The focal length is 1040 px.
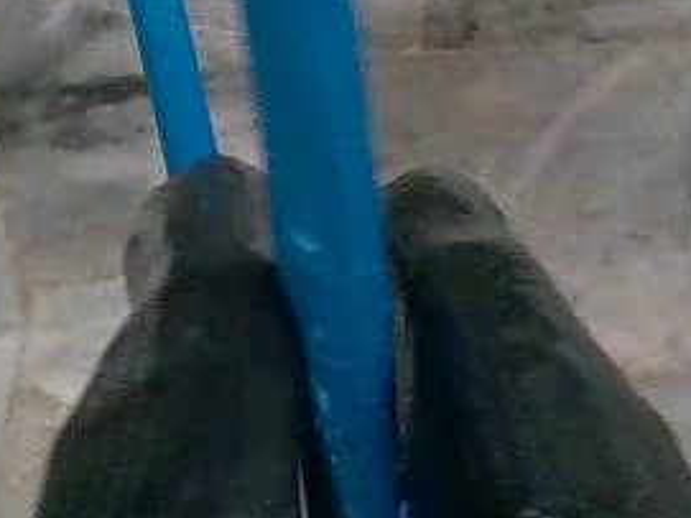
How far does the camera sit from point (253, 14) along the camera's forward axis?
0.06m

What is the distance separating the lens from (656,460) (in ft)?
0.22

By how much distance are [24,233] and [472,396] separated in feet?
2.40

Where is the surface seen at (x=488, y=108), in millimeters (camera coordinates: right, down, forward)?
(118, -127, 876)

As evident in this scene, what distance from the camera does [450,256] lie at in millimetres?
77

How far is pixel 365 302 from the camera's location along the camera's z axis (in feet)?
0.24

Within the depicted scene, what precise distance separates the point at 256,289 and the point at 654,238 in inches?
35.78

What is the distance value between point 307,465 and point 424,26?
2.652 ft

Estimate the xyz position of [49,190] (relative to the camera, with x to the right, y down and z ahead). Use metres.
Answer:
(-0.222, -0.052, 0.757)

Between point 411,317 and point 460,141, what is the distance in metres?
0.81

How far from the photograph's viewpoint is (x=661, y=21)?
36.46 inches

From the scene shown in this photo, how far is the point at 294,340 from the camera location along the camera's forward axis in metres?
0.07

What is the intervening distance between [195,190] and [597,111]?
862mm

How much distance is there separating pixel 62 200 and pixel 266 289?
0.72m

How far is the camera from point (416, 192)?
0.290ft

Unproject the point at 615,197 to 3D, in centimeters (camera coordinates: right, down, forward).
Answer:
(23.3, -5.5, 92.4)

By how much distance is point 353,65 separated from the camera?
0.215 feet

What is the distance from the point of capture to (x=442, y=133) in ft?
2.83
